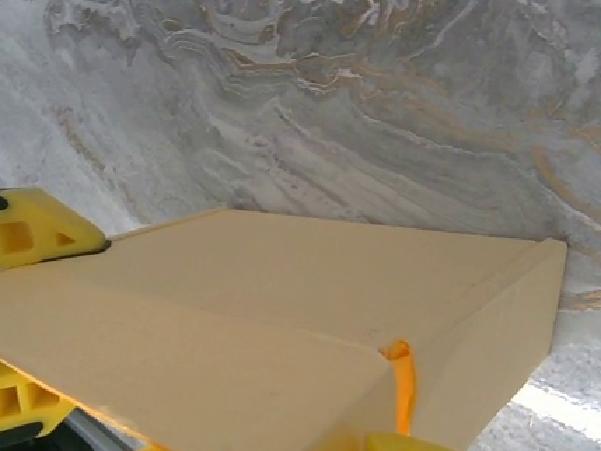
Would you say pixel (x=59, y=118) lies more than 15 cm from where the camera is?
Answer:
yep
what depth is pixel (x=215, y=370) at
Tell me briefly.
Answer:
The camera is separated from pixel (x=215, y=370) by 10.0 cm.
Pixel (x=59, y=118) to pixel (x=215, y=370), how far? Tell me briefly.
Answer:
The distance of pixel (x=59, y=118) from pixel (x=215, y=370) is about 31.6 cm.
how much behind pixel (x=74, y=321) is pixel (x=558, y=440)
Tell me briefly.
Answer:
With pixel (x=74, y=321) set to zero depth, pixel (x=558, y=440) sits at 5.6 cm.
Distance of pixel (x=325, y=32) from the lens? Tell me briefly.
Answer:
Looking through the camera, pixel (x=325, y=32) is about 22.2 cm away.
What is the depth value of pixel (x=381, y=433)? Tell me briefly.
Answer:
Pixel (x=381, y=433) lies at roughly 9.0 cm from the camera.
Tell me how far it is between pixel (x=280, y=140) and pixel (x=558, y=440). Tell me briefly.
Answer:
In the real scene, pixel (x=280, y=140) and pixel (x=558, y=440) are separated by 15.8 cm, point to point.
